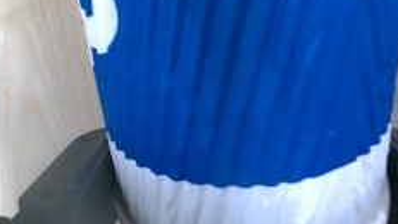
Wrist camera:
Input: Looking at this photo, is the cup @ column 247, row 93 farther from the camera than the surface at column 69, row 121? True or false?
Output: false
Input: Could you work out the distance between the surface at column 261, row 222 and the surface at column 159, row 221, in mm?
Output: They're about 20 millimetres apart.
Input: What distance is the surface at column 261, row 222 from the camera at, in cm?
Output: Roughly 6.6 centimetres.
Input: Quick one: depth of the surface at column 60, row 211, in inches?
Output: The camera is 2.6 inches from the surface at column 60, row 211.
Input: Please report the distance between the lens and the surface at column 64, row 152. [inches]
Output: Approximately 3.3 inches.
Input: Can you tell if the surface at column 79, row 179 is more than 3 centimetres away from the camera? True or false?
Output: true
